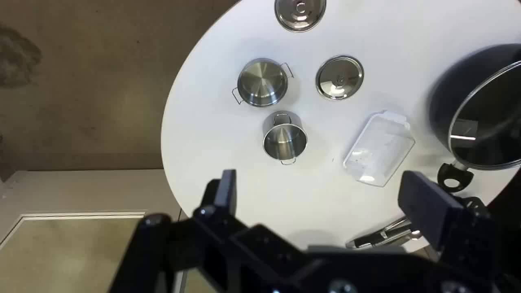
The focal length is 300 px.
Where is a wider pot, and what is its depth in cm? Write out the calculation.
Location: (262, 82)
Endpoints: (240, 73), (284, 94)
Span in the image = sqrt((284 - 240)^2 + (94 - 73)^2) = 49 px
Physical span: about 10.3 cm
Depth = focal length * physical span / span in the image = 300 * 10.3 / 49 = 63.1 cm
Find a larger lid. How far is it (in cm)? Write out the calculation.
Location: (300, 15)
Endpoints: (275, 15), (322, 15)
Span in the image = 322 - 275 = 47 px
Physical span: about 8.7 cm
Depth = focal length * physical span / span in the image = 300 * 8.7 / 47 = 55.5 cm
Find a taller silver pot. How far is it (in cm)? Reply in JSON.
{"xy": [284, 141], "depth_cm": 67.2}
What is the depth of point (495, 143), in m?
0.698
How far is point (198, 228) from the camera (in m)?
0.109
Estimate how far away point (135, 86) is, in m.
1.474
